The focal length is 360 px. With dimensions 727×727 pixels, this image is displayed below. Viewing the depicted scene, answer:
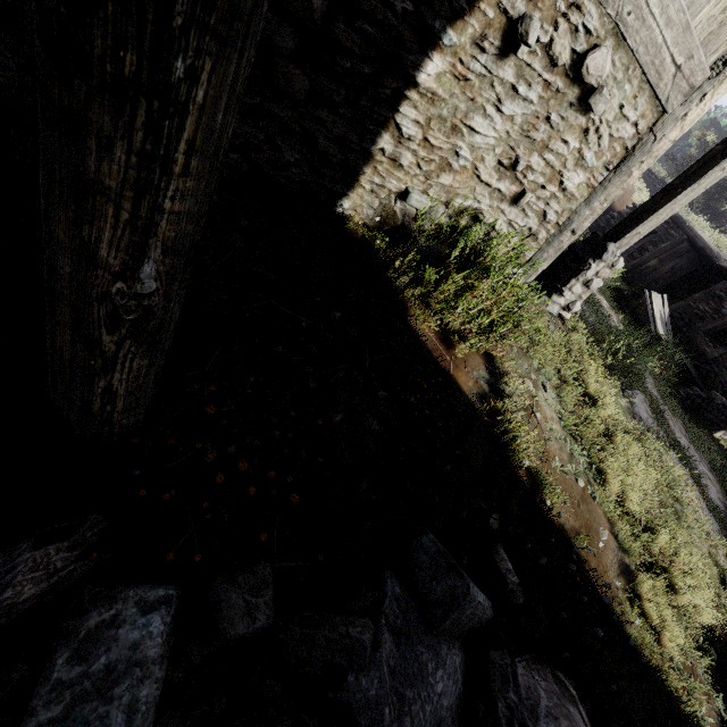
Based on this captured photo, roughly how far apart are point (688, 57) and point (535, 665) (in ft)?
17.6

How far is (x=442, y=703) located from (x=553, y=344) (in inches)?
176

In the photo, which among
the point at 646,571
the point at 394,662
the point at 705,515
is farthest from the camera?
the point at 705,515

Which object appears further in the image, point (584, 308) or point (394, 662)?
point (584, 308)

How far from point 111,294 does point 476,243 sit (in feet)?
11.5

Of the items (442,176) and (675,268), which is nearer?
(442,176)

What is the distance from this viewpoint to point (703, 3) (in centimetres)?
318

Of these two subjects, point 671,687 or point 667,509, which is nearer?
point 671,687

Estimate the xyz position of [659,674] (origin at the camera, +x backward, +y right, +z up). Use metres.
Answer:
(-2.99, 2.43, -2.55)

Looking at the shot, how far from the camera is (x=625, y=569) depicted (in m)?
3.49

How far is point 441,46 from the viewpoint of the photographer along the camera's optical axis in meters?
2.86

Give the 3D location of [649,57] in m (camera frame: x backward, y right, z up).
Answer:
(-3.38, 2.66, 2.85)

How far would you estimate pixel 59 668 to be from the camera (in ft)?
3.98

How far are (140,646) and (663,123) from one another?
20.3ft

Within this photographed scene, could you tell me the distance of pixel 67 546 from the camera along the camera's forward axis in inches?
56.6

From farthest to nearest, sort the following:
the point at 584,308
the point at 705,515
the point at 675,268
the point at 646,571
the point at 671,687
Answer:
the point at 675,268 → the point at 584,308 → the point at 705,515 → the point at 646,571 → the point at 671,687

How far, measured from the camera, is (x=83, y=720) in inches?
45.2

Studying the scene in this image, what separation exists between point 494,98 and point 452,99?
0.44 m

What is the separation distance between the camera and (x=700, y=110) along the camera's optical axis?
394 centimetres

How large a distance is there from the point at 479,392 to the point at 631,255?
1556 centimetres

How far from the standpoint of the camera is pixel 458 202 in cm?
412

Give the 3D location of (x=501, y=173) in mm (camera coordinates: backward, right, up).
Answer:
(-3980, 1511, 2084)

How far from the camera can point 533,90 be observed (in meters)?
3.38
